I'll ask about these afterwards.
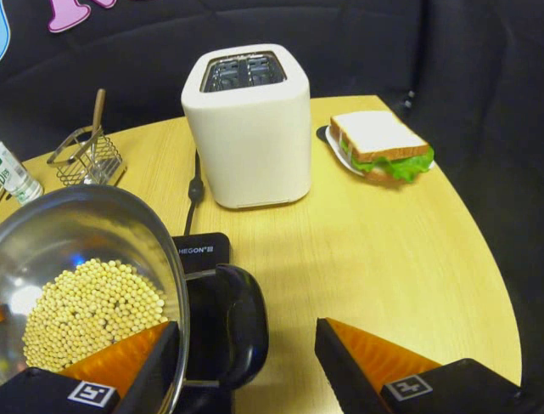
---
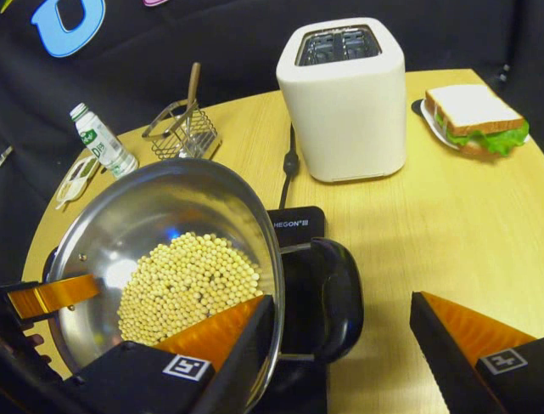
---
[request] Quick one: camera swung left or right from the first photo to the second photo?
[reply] left
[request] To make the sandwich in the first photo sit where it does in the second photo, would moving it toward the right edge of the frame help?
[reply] yes
